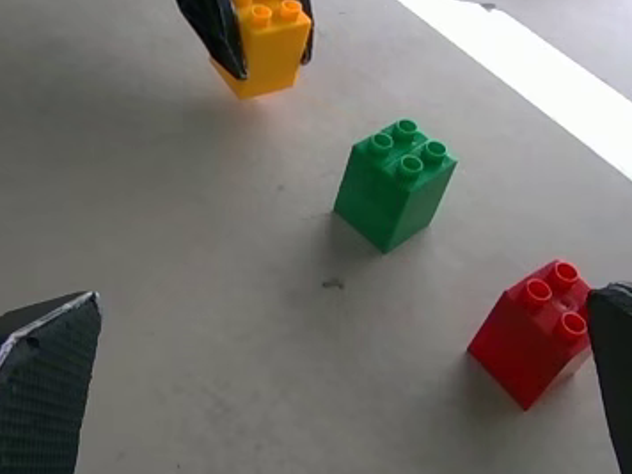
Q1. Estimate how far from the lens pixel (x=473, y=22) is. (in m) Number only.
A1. 0.422

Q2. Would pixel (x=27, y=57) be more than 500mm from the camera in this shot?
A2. No.

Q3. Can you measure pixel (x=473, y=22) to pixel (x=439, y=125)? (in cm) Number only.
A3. 10.9

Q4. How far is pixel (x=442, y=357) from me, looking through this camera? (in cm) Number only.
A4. 25.7

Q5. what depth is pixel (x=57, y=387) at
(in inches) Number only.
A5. 3.3

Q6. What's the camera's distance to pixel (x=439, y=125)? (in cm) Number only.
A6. 34.9

